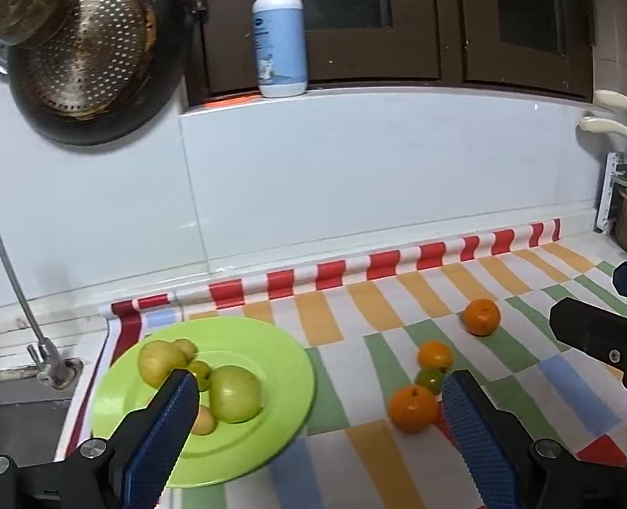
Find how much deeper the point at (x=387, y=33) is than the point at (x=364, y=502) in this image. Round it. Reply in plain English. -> That's about 24 cm.
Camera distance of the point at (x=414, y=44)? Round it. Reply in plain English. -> About 47 cm from the camera.
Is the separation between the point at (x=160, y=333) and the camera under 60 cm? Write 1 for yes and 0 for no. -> 1
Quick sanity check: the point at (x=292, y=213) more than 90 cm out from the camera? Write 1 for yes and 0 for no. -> 0
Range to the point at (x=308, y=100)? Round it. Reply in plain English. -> Roughly 41 cm.
